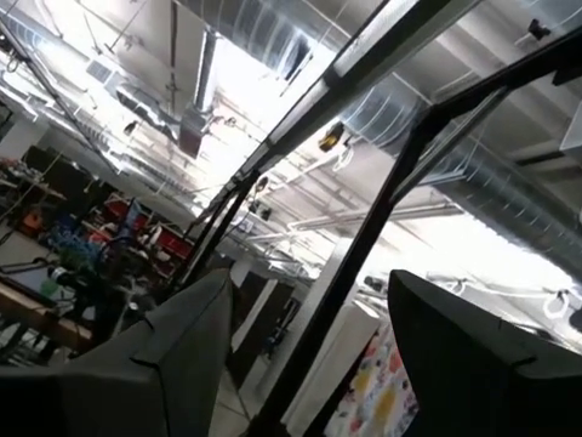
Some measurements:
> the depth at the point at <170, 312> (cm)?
Measured from the camera, the point at <170, 312> is 7.7 cm away.
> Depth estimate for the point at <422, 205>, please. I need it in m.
The distance from the camera to the point at <422, 205> is 3.706 m.
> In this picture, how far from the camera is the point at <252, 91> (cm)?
The z-distance from the camera to the point at <252, 91> is 366.4 cm.
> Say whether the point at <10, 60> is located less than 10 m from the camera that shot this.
yes
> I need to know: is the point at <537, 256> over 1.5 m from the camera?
yes
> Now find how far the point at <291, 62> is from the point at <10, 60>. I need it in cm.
The estimated distance from the point at <291, 62> to the point at <10, 60> is 468.3 cm.
